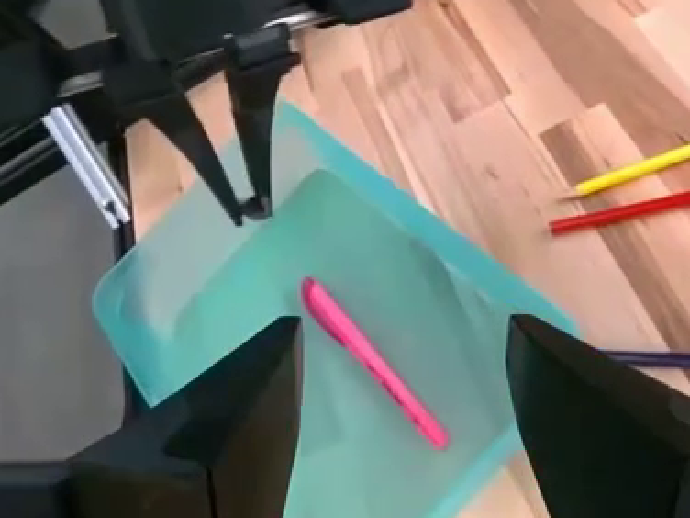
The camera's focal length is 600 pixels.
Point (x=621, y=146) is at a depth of 35 centimetres.
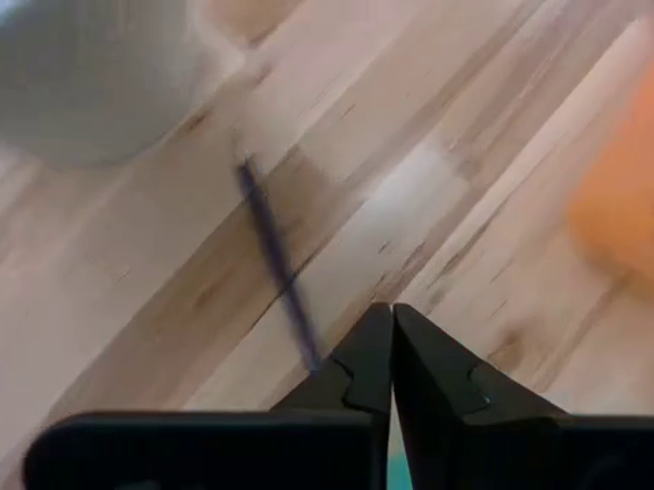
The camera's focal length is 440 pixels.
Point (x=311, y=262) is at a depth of 22 centimetres.
